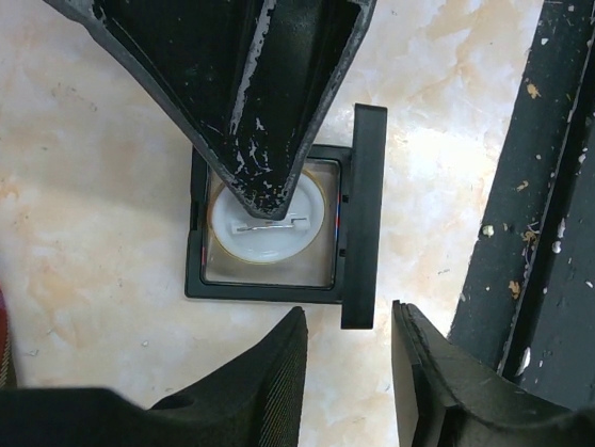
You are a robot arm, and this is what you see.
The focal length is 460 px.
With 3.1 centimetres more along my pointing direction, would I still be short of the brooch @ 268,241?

yes

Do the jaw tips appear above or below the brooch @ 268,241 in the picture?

below

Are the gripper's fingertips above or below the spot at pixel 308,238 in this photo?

below

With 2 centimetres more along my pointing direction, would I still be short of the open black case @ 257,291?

yes

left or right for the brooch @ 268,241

left

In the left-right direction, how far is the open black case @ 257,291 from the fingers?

left 1.7 inches

